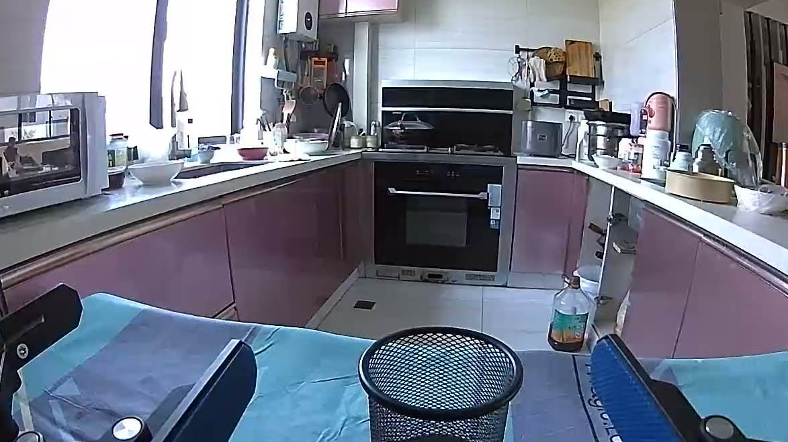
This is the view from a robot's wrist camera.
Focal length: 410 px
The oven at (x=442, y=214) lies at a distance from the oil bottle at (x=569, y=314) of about 1037 mm.
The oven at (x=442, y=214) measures 833 mm across.
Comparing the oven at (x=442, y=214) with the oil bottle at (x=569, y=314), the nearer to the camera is the oil bottle.
